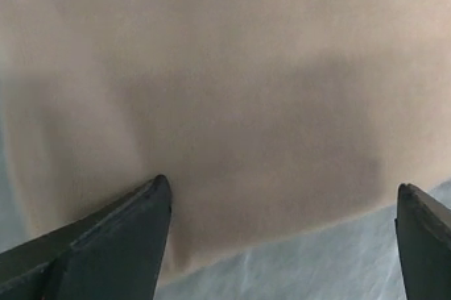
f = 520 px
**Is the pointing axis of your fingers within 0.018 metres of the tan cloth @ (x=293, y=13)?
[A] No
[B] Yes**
[A] No

